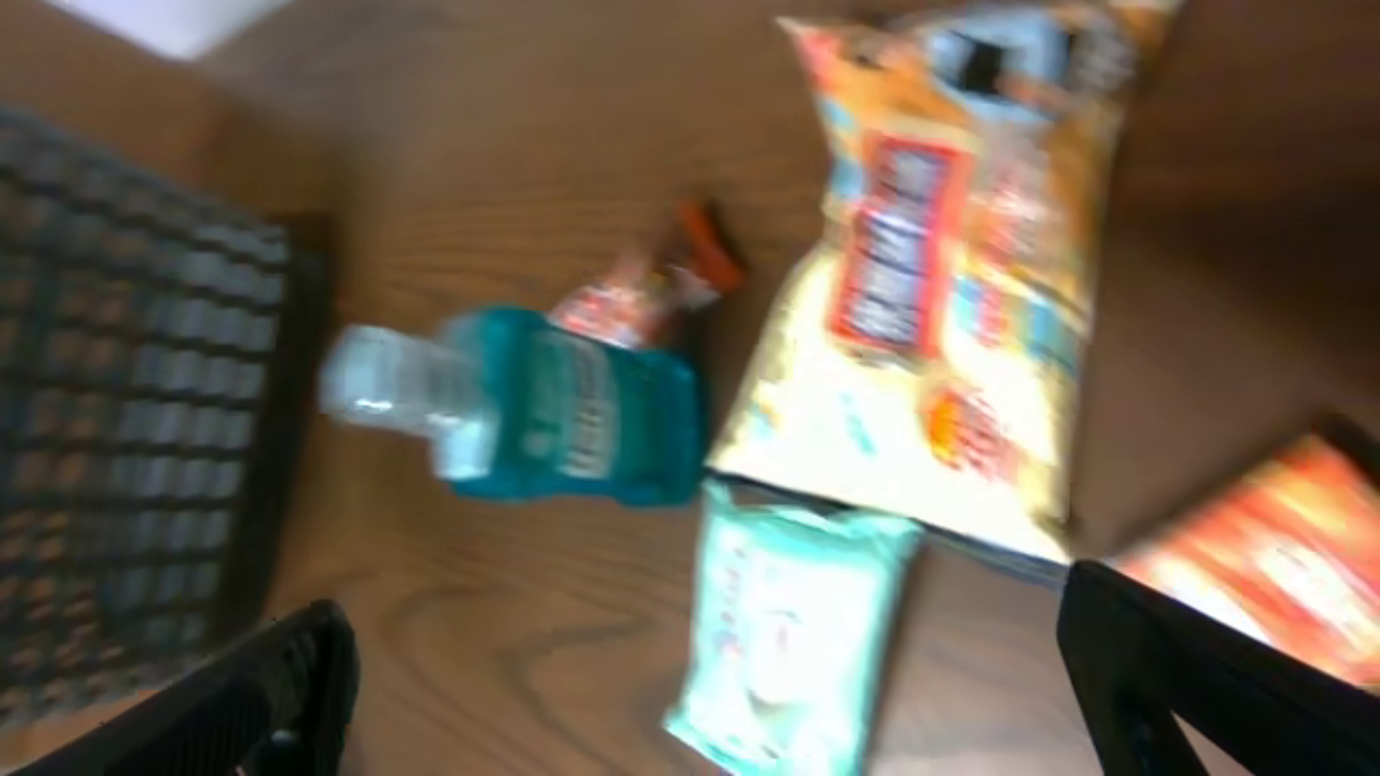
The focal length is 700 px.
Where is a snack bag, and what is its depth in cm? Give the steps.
Location: (803, 572)
Opposite edges: (694, 623), (881, 657)
Size in the image = sqrt((881 - 694)^2 + (657 - 623)^2) = 190 px
True size: about 7.2 cm
Distance from the camera = focal length * true size / size in the image = 700 * 7.2 / 190 = 26.5 cm
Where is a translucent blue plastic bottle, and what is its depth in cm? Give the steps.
Location: (553, 412)
Opposite edges: (510, 499), (519, 308)
Size in the image = sqrt((519 - 510)^2 + (499 - 308)^2) = 191 px
True size: about 6.9 cm
Distance from the camera = focal length * true size / size in the image = 700 * 6.9 / 191 = 25.3 cm
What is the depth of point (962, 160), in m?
0.26
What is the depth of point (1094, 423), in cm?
25.5
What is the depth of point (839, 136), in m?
0.27
